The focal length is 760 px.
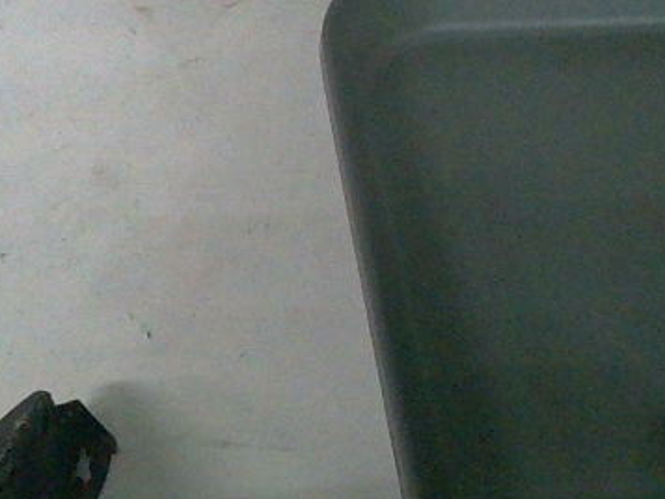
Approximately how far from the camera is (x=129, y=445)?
0.333ft

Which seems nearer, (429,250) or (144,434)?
(144,434)

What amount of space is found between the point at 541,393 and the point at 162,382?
2.15 inches

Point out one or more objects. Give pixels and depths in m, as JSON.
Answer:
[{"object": "tray", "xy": [621, 188], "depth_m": 0.136}]

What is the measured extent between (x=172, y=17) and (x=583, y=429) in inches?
4.58

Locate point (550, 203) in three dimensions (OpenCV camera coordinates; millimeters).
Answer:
(38, -8, 133)

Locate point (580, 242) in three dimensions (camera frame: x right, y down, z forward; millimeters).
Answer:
(41, -1, 128)

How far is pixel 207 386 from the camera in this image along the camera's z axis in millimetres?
108

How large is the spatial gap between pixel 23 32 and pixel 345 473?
0.114m

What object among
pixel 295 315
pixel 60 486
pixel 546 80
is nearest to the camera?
pixel 60 486

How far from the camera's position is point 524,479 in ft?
0.345

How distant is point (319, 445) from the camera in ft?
0.339

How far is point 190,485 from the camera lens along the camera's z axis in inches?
3.90

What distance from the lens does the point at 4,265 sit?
11.8 cm

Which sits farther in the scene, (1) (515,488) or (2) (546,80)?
(2) (546,80)

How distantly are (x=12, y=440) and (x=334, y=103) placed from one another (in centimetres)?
8.4

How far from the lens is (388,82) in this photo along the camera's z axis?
148 millimetres

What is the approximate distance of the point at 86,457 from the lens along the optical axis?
0.102 m
